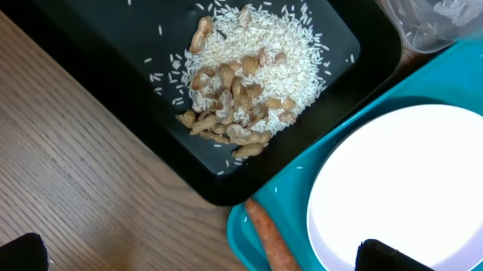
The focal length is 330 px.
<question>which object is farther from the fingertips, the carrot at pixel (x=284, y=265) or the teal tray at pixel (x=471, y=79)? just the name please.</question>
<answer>the teal tray</answer>
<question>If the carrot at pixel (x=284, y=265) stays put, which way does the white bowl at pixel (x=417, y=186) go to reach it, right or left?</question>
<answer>left</answer>
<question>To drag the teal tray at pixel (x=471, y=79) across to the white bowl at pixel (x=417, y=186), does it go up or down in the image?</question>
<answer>down</answer>
